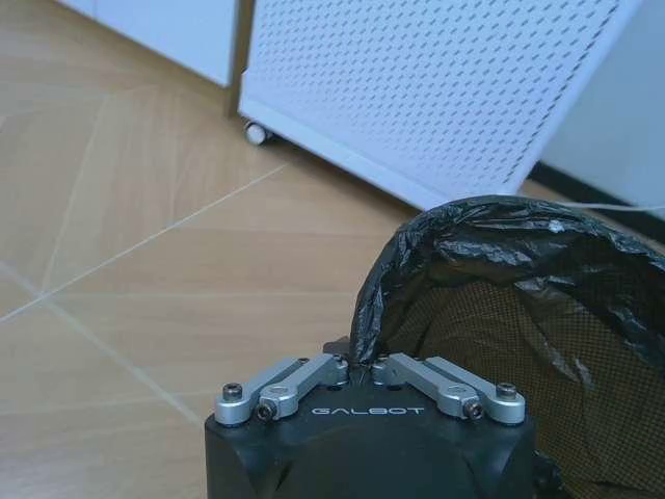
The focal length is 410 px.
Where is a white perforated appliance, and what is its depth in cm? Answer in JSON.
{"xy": [437, 99], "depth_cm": 63.9}
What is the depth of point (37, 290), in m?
0.487
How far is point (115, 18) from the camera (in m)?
0.925
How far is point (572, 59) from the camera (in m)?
0.532
